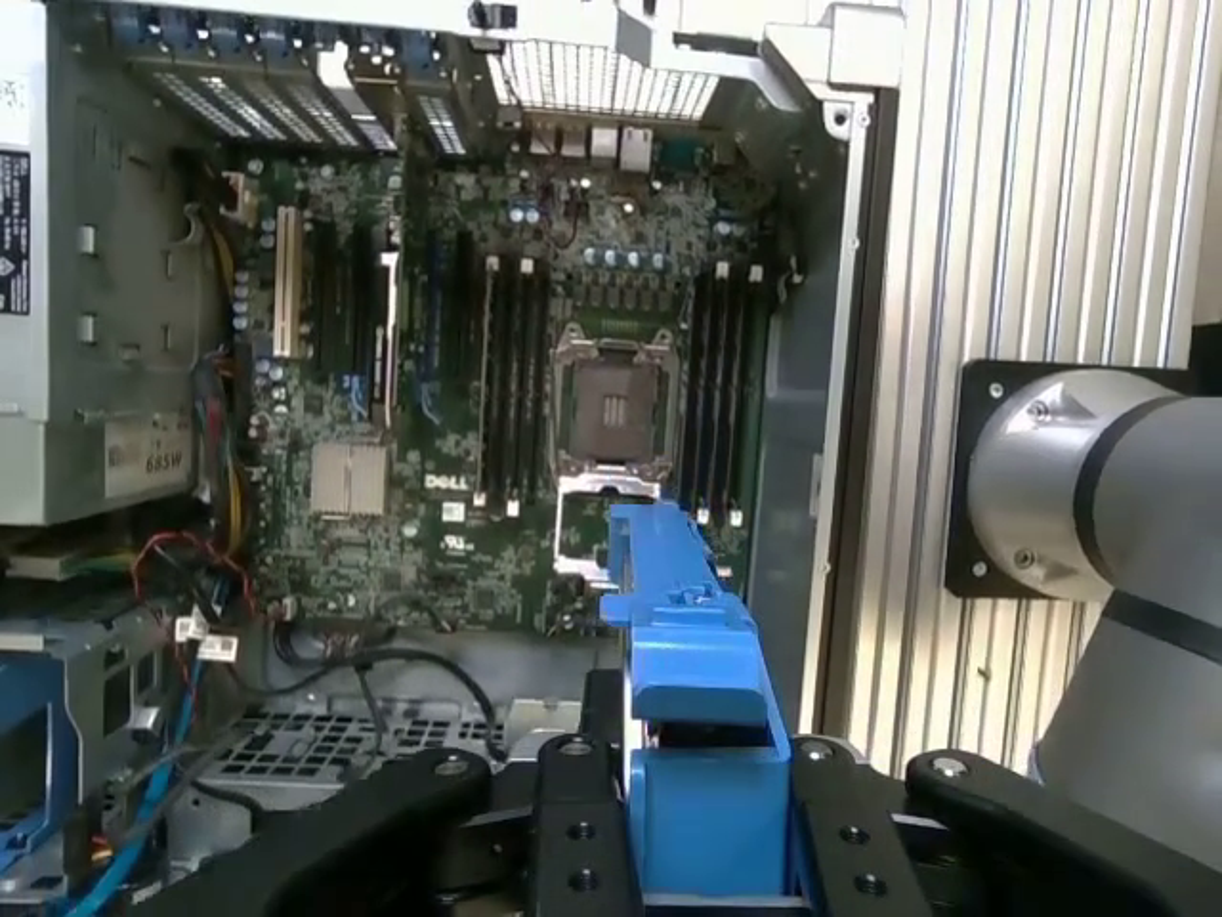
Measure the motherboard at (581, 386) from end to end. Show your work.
Physical size ≈ 30.7 cm
Endpoints: (253, 382), (761, 389)
Size in the image = √((761 - 253)² + (389 - 382)²) = 508 px
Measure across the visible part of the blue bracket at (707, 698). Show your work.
Physical size ≈ 2.1 cm
Endpoints: (631, 708), (771, 690)
Size in the image = √((771 - 631)² + (708 - 690)²) = 141 px
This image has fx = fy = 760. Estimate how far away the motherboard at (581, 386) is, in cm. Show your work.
Distance from the camera = focal length × physical size / size in the image = 760 × 30.7 / 508 = 45.9 cm
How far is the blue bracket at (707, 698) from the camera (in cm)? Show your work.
Distance from the camera = focal length × physical size / size in the image = 760 × 2.1 / 141 = 11.3 cm
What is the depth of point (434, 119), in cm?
38.7
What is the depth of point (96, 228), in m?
0.332
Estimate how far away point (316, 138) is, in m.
0.427
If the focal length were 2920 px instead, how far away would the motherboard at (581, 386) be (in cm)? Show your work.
Distance from the camera = focal length × physical size / size in the image = 2920 × 30.7 / 508 = 176.5 cm
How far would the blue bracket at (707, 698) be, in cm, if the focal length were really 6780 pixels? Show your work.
Distance from the camera = focal length × physical size / size in the image = 6780 × 2.1 / 141 = 101.0 cm
